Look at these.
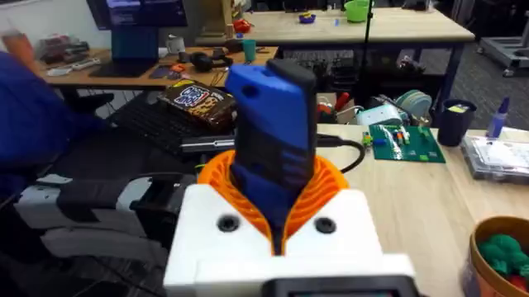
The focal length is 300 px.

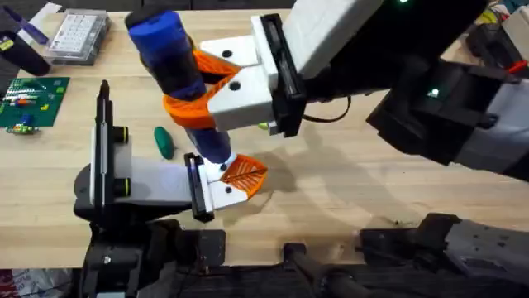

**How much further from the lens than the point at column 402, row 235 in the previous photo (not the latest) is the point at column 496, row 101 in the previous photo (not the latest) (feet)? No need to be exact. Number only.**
7

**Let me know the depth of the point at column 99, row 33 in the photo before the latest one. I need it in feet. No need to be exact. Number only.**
7

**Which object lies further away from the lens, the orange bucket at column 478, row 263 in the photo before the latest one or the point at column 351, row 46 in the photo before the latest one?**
point at column 351, row 46 in the photo before the latest one

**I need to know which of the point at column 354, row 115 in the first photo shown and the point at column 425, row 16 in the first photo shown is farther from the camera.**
point at column 425, row 16 in the first photo shown

